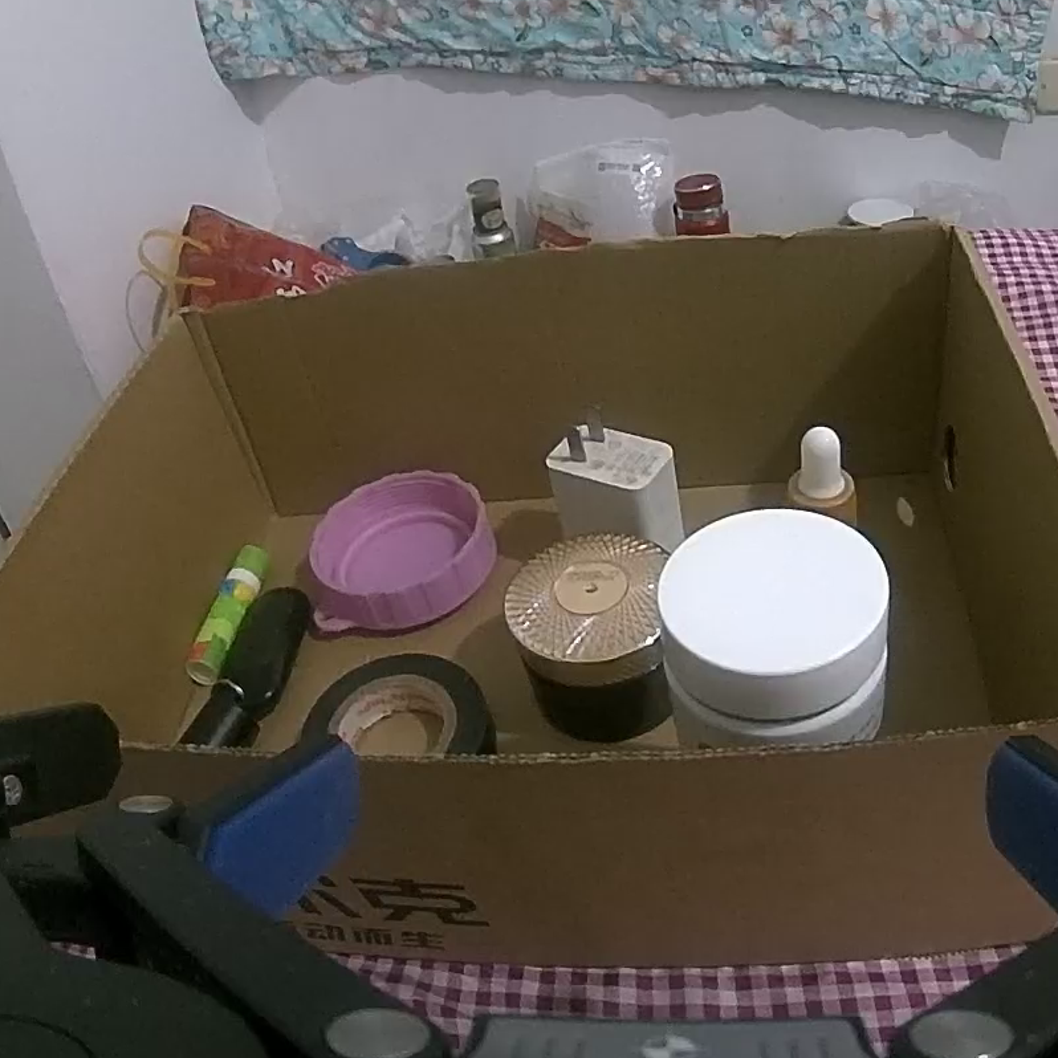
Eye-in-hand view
(1) To pick up the white-capped bottle at x=777, y=627, how wide is it across?
Solution: The white-capped bottle at x=777, y=627 measures 4.5 centimetres across.
(2) Locate the purple lid and estimate the distance from the camera (centimetres).
Solution: x=399, y=568, 35.0 centimetres
(3) Where in the image can you see a gold lid?
Solution: x=587, y=638
(4) Camera distance of the black cylinder at x=253, y=664?
Solution: The photo places the black cylinder at x=253, y=664 at a depth of 31.2 centimetres.
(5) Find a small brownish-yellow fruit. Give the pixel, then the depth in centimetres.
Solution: No small brownish-yellow fruit in view, so I can't say.
